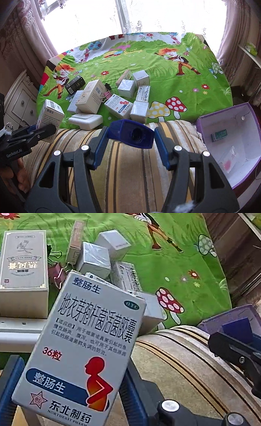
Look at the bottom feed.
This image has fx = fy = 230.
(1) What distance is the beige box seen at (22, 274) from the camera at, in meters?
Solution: Its depth is about 0.204 m.
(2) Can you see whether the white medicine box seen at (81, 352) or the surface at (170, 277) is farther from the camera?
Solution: Farther: the surface at (170, 277)
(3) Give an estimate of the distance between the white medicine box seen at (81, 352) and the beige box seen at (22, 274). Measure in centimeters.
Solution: Around 14.9 cm, point to point.
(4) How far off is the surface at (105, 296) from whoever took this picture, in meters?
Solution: Approximately 0.105 m.
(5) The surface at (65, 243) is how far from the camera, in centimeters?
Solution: 34.1 cm from the camera.
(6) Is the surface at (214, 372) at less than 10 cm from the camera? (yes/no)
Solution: No
